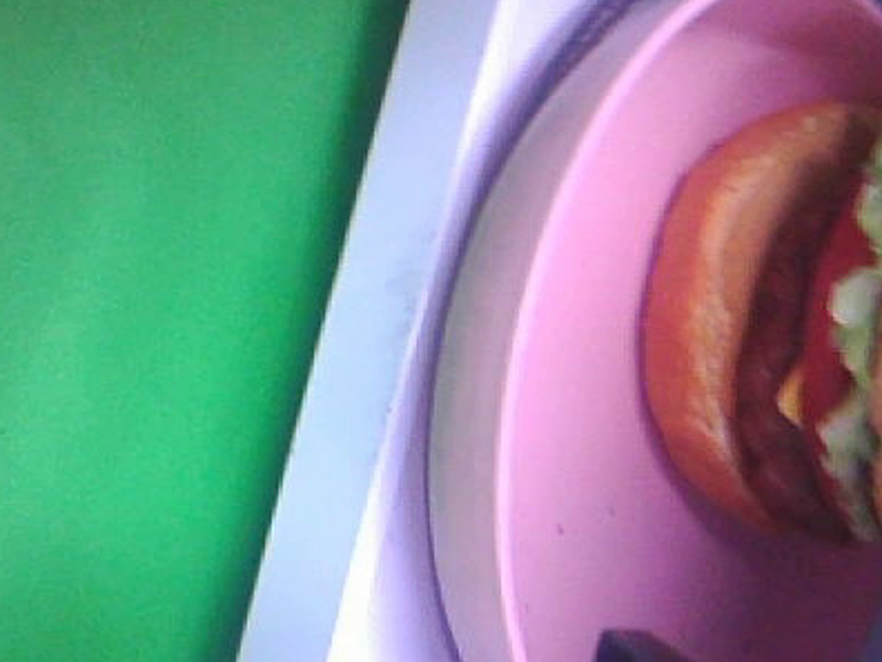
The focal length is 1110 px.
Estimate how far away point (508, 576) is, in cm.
21.3
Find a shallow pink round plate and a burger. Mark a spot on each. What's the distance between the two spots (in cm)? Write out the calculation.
Shallow pink round plate: at (569, 536), depth ~ 26.6 cm
Burger: at (816, 339), depth ~ 23.8 cm
Difference across the image ~ 6.3 cm
Depth difference = 26.6 - 23.8 = 2.8 cm
Distance = sqrt(difference across the image**2 + depth difference**2) = sqrt(6.3**2 + 2.8**2) = 6.9 cm
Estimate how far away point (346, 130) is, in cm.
27.2
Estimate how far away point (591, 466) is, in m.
0.27
